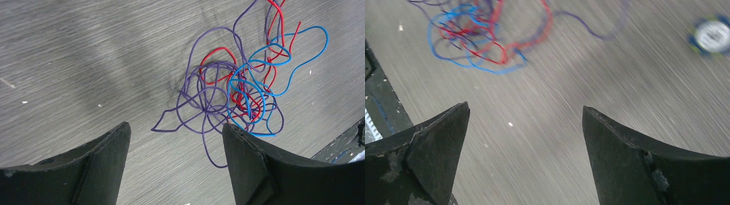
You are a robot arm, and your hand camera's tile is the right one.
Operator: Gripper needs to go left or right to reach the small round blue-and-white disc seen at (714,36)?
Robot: right
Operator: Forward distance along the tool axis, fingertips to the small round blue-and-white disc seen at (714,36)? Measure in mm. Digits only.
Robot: 90
